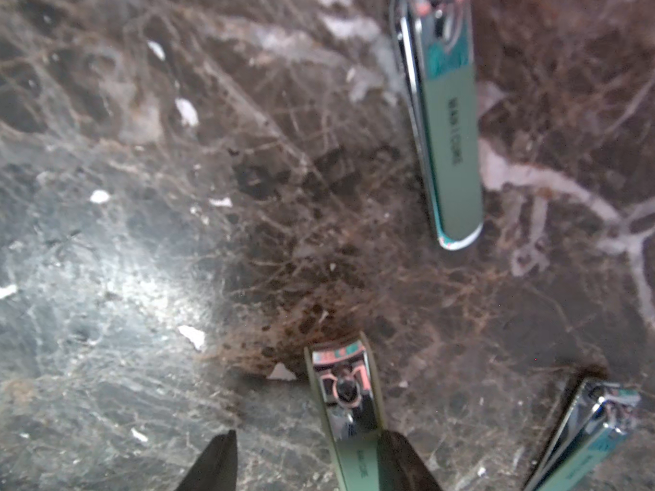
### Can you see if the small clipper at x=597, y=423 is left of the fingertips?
Nope.

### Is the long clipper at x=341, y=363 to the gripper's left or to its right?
right

